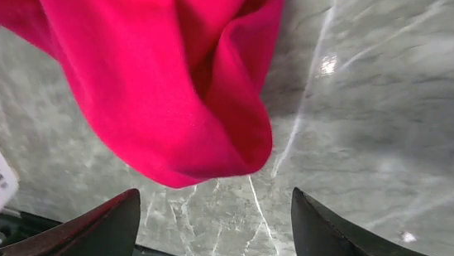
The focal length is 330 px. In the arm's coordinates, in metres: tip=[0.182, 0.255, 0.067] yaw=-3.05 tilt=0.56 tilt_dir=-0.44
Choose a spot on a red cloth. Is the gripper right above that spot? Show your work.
Red cloth: pixel (163, 44)
Where the gripper would land: (265, 138)
Offset right in the image ~ -0.027 m
Offset up in the image ~ 0.063 m
Image right, in the arm's axes = (cos(yaw), sin(yaw)) = (cos(-3.05), sin(-3.05)) = (-0.996, -0.091)
Image up, in the arm's axes = (-sin(yaw), cos(yaw)) = (0.091, -0.996)
Move = offset right * image right + offset up * image up = -0.027 * (-0.996, -0.091) + 0.063 * (0.091, -0.996) = (0.033, -0.060) m
Target = tip + move = (0.182, 0.255) + (0.033, -0.060) = (0.215, 0.195) m
Length of the move = sqrt(0.033**2 + (-0.060)**2) = 0.068 m
Lined up (within 0.02 m)? 0.068 >= 0.02, so no
